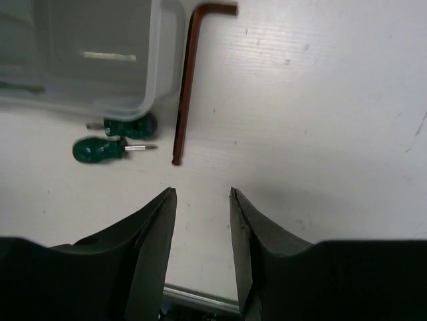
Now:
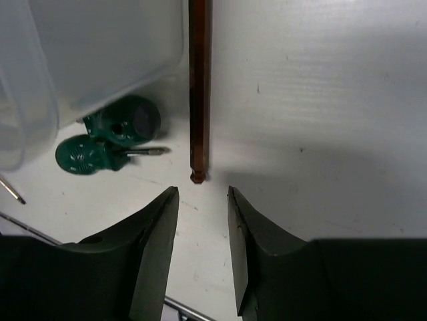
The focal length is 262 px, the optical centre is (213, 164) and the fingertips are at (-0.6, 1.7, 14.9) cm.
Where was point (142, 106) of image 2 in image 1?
[150, 117]
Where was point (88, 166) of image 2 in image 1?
[98, 157]
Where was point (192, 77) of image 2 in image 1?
[180, 104]
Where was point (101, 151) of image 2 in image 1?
[113, 145]
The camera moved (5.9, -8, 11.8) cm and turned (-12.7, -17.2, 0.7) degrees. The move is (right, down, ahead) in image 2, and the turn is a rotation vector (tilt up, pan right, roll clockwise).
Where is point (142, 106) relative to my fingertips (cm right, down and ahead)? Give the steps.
Same point in image 1: (150, 117)
Lens distortion: small
Corrected for the turn = (150, 117) rotated by (12.7, 17.2, -0.7) degrees = (228, 56)
Shift in x = 228 - 142 = 86 px
Pixels from centre = 228 - 213 = 15 px
Depth = (focal length · move right - pixels from centre · move ahead) / shift = (262 · 5.9 - 15 · 11.8) / 86 = (1545.8 - 177) / 86 = 1368.8 / 86 = 15.9 cm
Right of the camera = (x - centre x) · depth / focal length = (142 - 213) · 15.9 / 262 = -4.3 cm
Down from the camera = (y - centre y) · depth / focal length = (106 - 164) · 15.9 / 262 = -3.5 cm
From the fingertips = (right, down, depth) - fingertips = (-4.3, -3.5, 15.9) - (-0.6, 1.7, 14.9) = (-3.7, -5.2, 1.0) cm
Between the fingers? no
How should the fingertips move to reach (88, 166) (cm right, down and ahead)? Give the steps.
Same point in image 1: (98, 157)
Lens distortion: small
Corrected for the turn = (98, 157) rotated by (12.7, 17.2, -0.7) degrees = (181, 101)
Shift in x = 181 - 88 = 93 px
Pixels from centre = 181 - 213 = -32 px
Depth = (focal length · move right - pixels from centre · move ahead) / shift = (262 · 5.9 - (-32) · 11.8) / 93 = (1545.8 - (-377.6)) / 93 = 1923.4 / 93 = 20.7 cm
Right of the camera = (x - centre x) · depth / focal length = (88 - 213) · 20.7 / 262 = -9.9 cm
Down from the camera = (y - centre y) · depth / focal length = (166 - 164) · 20.7 / 262 = 0.2 cm
From the fingertips = (right, down, depth) - fingertips = (-9.9, 0.2, 20.7) - (-0.6, 1.7, 14.9) = (-9.3, -1.5, 5.8) cm
Between the fingers? no
